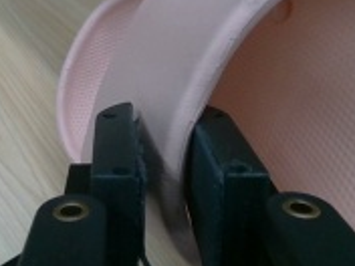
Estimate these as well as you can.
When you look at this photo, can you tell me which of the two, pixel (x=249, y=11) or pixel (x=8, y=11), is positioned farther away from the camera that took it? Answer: Pixel (x=8, y=11) is the more distant one.
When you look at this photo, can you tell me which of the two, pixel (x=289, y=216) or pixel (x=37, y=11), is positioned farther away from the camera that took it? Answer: Pixel (x=37, y=11) is the more distant one.
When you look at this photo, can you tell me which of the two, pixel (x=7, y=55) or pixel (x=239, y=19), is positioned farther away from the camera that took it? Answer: Pixel (x=7, y=55) is the more distant one.
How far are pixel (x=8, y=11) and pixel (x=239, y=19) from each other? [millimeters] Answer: roughly 201 mm
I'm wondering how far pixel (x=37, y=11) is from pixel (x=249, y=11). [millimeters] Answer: The distance is about 193 mm.
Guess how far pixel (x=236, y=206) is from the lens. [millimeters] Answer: Somewhere near 75 mm.
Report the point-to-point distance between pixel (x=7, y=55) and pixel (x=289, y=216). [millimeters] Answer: They're about 211 mm apart.
